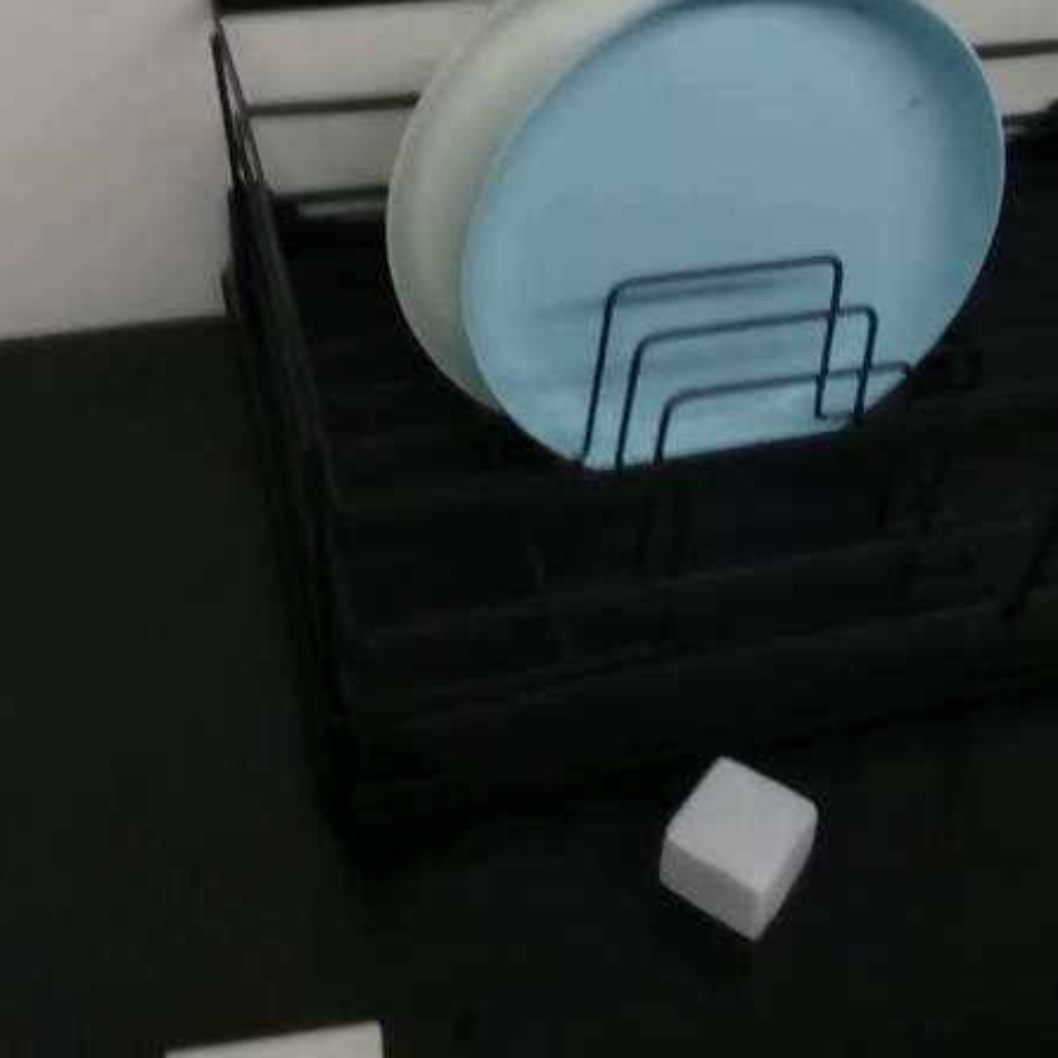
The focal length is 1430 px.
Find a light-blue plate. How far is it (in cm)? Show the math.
Location: (779, 115)
Endpoints: (467, 256), (1002, 164)
Size in pixels = sqrt((1002 - 467)**2 + (256 - 164)**2) = 543 px
Real size ~ 19.9 cm
Depth = focal length * real size / size in pixels = 1430 * 19.9 / 543 = 52.4 cm
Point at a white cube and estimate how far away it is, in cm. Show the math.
Location: (743, 831)
Endpoints: (699, 910), (771, 782)
Size in pixels = sqrt((771 - 699)**2 + (910 - 782)**2) = 147 px
Real size ~ 4.4 cm
Depth = focal length * real size / size in pixels = 1430 * 4.4 / 147 = 42.8 cm
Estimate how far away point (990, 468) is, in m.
0.579
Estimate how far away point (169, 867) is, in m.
0.445
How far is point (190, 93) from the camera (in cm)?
61.5
